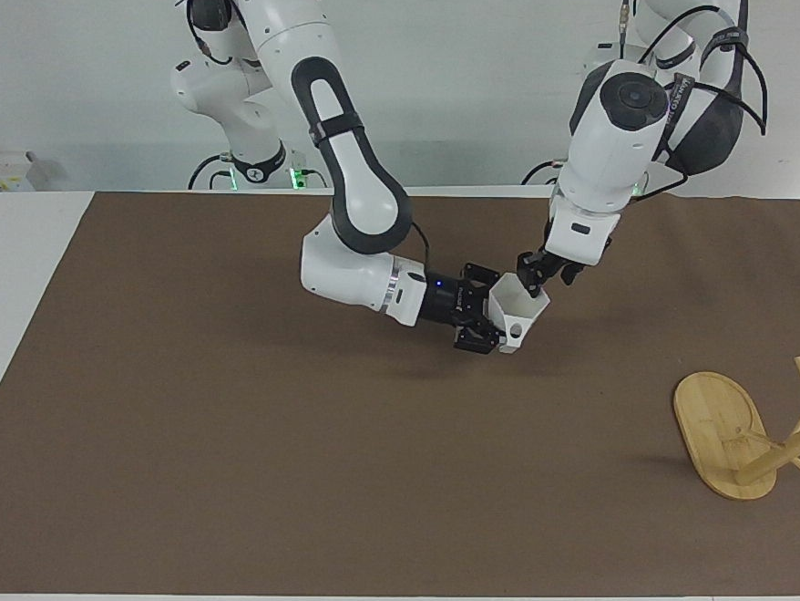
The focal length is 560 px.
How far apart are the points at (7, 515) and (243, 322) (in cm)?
44.8
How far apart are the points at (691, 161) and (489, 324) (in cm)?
35.1
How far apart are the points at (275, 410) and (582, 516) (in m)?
0.52
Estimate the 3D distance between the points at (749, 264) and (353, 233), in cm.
87.1
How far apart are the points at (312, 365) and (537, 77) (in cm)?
118.9
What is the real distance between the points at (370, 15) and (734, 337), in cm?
122.9
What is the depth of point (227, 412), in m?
0.94
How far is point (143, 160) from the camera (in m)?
1.90
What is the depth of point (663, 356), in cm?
101.3
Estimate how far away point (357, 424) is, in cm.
92.7
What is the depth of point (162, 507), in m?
0.84
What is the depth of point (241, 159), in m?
1.26
